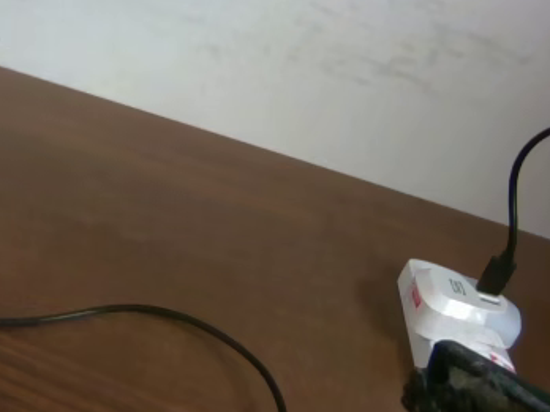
<question>Which sits further from the lens, pixel column 527, row 286 or pixel column 236, row 329?</question>
<answer>pixel column 527, row 286</answer>
<question>Which sits further from the lens, pixel column 78, row 401 or pixel column 177, row 311?</question>
<answer>pixel column 177, row 311</answer>
<question>Which sits further from the lens, pixel column 169, row 325 or pixel column 120, row 8?</question>
<answer>pixel column 120, row 8</answer>
<question>Distance of pixel column 147, row 16 from the lens?</question>
<answer>22.3 inches</answer>
<question>Between pixel column 78, row 401 and pixel column 177, row 311, what's the distance?</question>
<answer>3.8 inches</answer>
<question>Next, the distance between pixel column 236, row 329 and pixel column 147, row 16.</question>
<answer>15.2 inches</answer>
<question>Length of the straight line joining pixel column 527, row 286 and pixel column 169, row 325?</question>
<answer>15.2 inches</answer>
